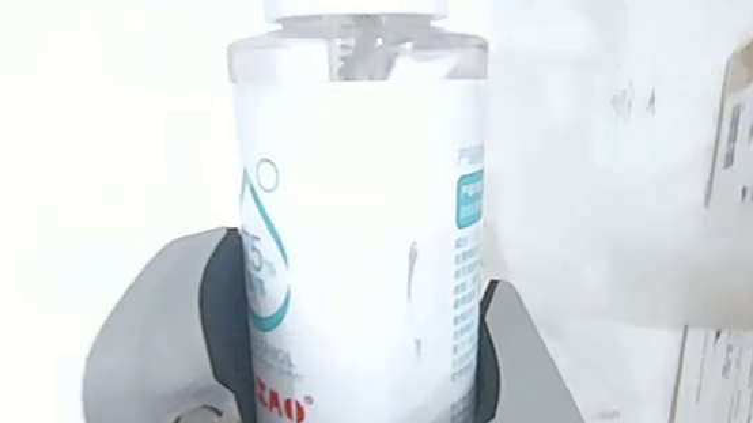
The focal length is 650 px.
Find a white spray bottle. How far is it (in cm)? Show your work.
Pixel: (358, 105)
Edge pixels: (237, 123), (483, 123)
Size in pixels = 483 - 237 = 246 px
Real size ≈ 3.5 cm
Depth = focal length × real size / size in pixels = 650 × 3.5 / 246 = 9.2 cm
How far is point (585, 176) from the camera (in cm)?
34.0
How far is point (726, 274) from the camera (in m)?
0.314
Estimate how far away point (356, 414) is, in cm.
9.9
